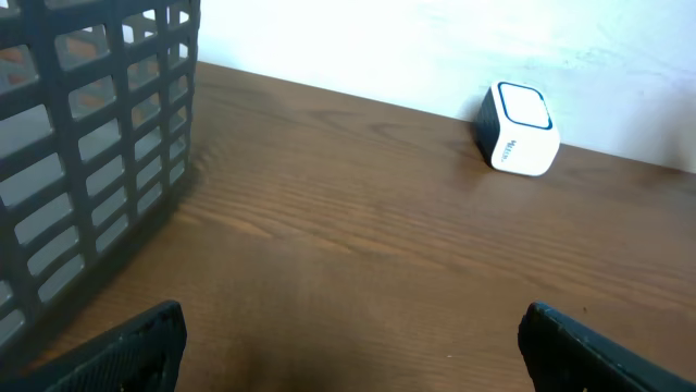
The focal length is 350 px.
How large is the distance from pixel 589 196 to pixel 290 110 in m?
0.435

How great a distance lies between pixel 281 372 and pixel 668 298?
1.272ft

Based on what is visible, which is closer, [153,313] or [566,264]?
[153,313]

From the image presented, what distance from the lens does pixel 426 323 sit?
272 mm

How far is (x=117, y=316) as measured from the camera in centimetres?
22.8

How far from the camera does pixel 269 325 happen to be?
9.67 inches

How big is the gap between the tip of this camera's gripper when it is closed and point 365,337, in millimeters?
172

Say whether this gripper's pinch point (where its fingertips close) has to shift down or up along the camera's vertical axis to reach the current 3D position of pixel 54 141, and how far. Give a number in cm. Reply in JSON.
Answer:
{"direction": "up", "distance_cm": 5.7}

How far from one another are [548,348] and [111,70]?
0.203m

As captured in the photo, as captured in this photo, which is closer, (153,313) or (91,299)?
(153,313)

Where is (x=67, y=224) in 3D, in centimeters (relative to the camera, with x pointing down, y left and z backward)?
(1.4, 14.0, -17.3)

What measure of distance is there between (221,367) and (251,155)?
0.238 metres

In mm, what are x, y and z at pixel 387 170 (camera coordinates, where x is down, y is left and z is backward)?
(-32, -45, -430)

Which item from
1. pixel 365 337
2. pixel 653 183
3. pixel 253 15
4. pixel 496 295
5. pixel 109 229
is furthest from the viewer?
pixel 653 183

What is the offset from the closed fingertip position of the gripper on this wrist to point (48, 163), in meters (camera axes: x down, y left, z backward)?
(-0.048, 0.132, -0.058)

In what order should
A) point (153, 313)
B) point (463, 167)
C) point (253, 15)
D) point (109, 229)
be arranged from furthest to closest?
point (253, 15), point (463, 167), point (109, 229), point (153, 313)

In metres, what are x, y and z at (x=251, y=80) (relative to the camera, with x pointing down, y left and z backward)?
(-0.183, 0.155, -0.553)

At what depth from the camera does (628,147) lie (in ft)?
2.013

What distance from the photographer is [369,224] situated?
347 millimetres

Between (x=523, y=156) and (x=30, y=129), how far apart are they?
1.589ft

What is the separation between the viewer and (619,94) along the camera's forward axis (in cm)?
55.8

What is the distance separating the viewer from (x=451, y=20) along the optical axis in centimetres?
51.2

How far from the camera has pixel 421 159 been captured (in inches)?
18.46

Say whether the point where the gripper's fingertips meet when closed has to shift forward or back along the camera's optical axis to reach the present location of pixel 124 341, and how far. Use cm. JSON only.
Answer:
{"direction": "back", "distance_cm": 2.1}

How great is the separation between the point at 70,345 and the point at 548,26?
2.096ft

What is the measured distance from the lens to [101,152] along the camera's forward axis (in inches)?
6.84
